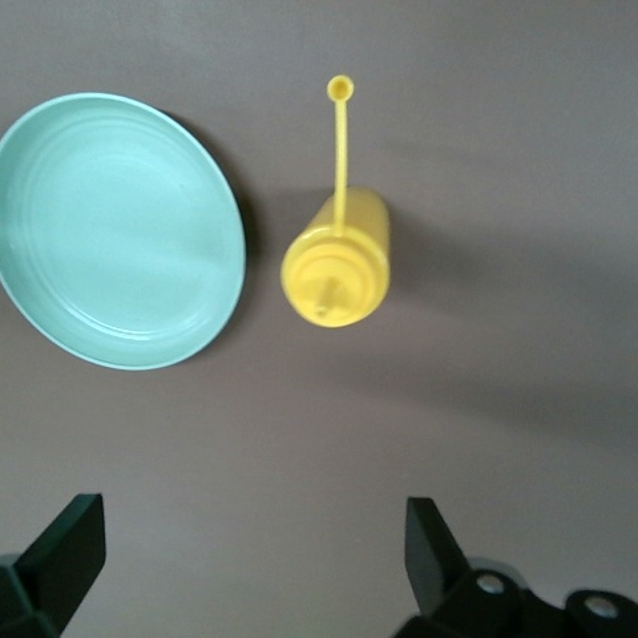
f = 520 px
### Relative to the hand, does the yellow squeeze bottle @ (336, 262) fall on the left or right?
I'd say right.

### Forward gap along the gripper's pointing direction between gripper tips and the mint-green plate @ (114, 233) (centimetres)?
Estimated 23.6 centimetres.

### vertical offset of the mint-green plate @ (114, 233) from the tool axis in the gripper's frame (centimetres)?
For the arm to point straight at the mint-green plate @ (114, 233), its up/down shift in the gripper frame is 9.9 centimetres up.

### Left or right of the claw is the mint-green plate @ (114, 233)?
That's left.

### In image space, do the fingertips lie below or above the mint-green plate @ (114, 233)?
The fingertips appear below the mint-green plate @ (114, 233) in the frame.

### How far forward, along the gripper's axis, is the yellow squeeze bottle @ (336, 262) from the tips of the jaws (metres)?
0.060 metres ahead.

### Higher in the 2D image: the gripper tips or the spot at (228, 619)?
The gripper tips are higher in the 2D image.

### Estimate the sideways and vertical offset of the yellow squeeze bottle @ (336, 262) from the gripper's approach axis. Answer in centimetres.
Go 2.9 centimetres to the right and 7.8 centimetres up.

